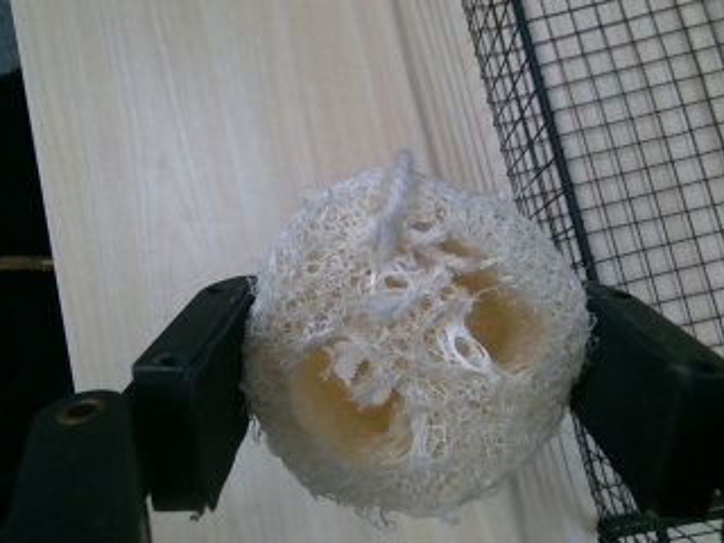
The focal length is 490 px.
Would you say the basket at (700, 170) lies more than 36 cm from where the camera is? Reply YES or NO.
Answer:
NO
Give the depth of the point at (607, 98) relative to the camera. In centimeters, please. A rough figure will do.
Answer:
25 cm
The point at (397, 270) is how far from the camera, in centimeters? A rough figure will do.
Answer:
7 cm
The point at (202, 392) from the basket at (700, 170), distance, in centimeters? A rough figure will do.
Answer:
26 cm
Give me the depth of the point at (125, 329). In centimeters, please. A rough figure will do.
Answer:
26 cm
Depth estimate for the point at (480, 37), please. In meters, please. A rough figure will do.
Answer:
0.26 m
